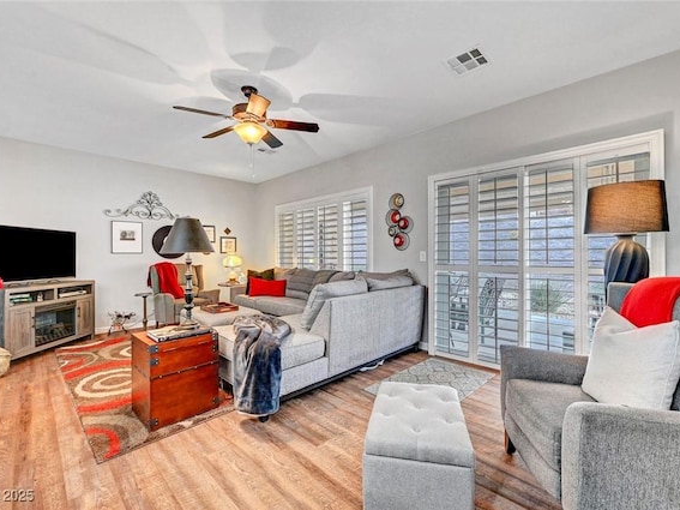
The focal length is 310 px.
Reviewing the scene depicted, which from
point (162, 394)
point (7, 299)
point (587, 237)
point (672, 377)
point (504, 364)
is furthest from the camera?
point (7, 299)

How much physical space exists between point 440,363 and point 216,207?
16.5 feet

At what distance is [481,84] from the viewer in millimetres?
2824

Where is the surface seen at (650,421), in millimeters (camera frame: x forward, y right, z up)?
(1010, 1036, -555)

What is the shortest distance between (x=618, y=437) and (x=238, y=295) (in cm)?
505

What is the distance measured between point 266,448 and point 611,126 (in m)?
3.66

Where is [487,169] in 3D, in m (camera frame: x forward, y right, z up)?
(3.31, 1.59, 0.91)

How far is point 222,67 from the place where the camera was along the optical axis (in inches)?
102

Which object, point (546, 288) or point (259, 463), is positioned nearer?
point (259, 463)

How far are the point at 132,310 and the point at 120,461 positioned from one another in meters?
4.06

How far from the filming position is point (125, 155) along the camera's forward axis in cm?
499

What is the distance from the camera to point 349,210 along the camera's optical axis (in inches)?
193

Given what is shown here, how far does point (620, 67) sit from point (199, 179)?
6.10 m

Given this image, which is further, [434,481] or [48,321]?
[48,321]

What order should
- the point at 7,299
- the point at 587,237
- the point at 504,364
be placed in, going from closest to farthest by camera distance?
the point at 504,364
the point at 587,237
the point at 7,299

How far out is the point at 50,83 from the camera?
2.90 m

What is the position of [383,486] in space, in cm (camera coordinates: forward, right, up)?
(133, 19, -99)

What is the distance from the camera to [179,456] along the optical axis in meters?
1.92

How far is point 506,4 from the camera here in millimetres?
1904

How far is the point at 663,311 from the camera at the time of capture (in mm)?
1423

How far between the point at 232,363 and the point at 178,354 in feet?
1.36

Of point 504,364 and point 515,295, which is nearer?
point 504,364

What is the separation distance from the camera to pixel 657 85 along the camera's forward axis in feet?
7.85
